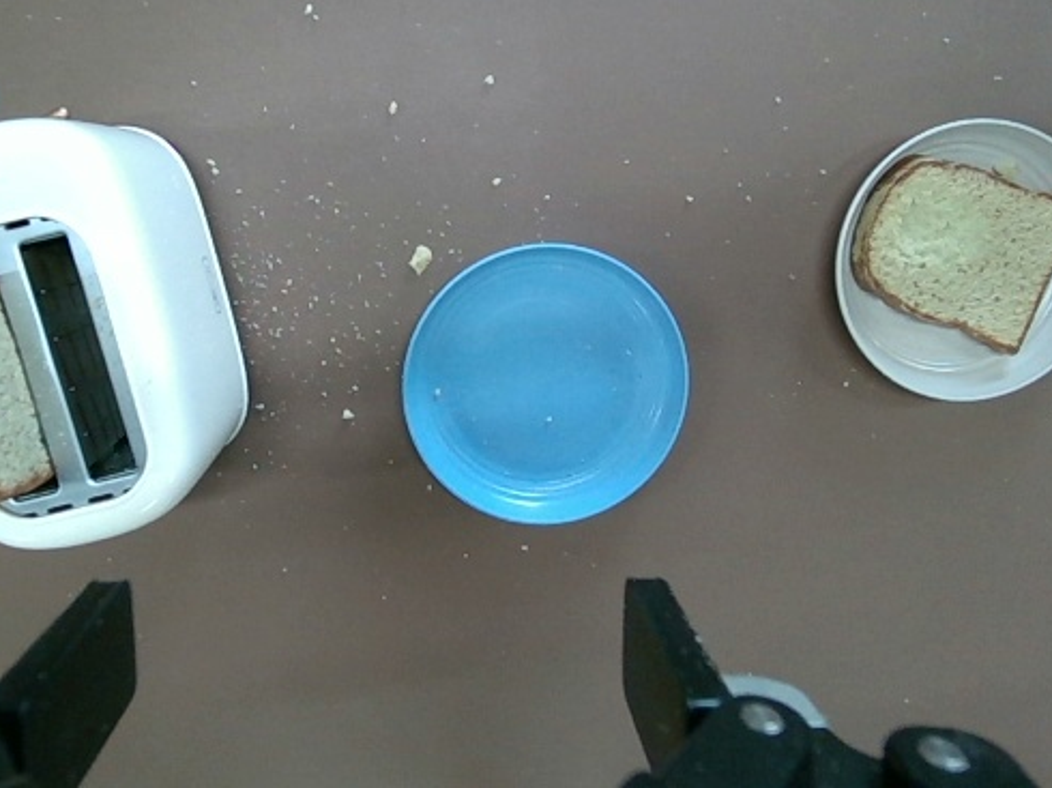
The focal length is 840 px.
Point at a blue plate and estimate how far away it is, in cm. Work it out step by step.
Position in the image: (546, 381)
Endpoints: (402, 384), (690, 384)
Size in pixels = 690 − 402 = 288 px
Real size ≈ 20.0 cm
Distance from the camera = focal length × real size / size in pixels = 840 × 20.0 / 288 = 58.3 cm
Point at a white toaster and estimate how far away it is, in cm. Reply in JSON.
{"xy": [149, 252], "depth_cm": 42.9}
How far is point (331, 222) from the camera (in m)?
0.58
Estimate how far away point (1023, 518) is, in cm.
62.1
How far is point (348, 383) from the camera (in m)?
0.59
